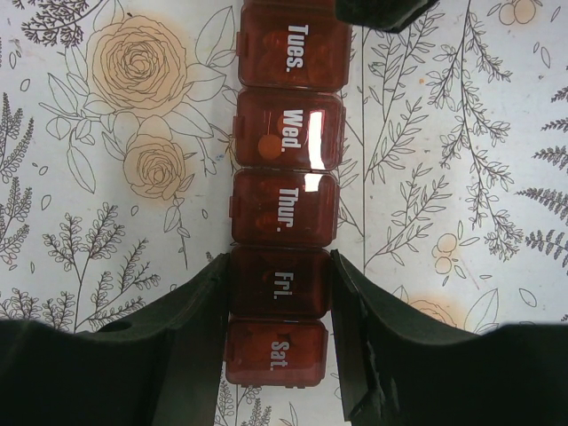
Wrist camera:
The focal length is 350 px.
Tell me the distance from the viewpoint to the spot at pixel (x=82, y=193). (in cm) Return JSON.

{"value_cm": 15}

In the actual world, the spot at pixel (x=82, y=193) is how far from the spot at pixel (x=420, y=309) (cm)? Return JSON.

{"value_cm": 16}

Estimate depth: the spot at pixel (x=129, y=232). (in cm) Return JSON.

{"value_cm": 15}

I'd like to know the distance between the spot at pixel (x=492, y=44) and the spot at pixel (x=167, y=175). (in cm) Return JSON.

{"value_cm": 15}

